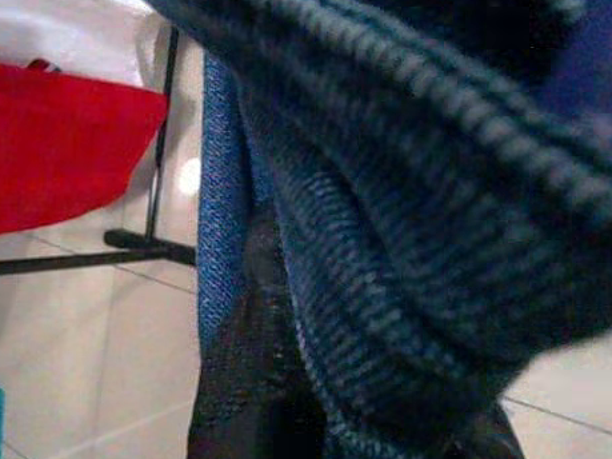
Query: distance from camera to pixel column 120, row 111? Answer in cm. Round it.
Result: Maybe 70 centimetres.
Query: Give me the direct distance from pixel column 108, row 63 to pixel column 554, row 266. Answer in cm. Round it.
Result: I get 75 centimetres.
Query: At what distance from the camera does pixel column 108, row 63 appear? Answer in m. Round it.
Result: Around 0.70 metres.
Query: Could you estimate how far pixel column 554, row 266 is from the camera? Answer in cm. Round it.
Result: The camera is 5 centimetres from pixel column 554, row 266.
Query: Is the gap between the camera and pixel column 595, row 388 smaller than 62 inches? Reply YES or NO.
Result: YES
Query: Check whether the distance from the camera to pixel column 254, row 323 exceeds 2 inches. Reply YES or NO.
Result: YES
